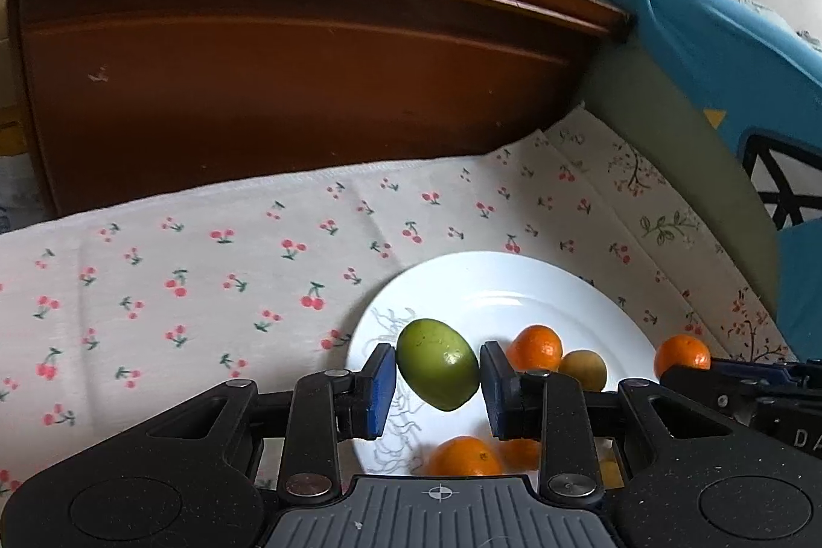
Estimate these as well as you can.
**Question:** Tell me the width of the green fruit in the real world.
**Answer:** 32 mm.

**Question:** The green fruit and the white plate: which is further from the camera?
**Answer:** The white plate.

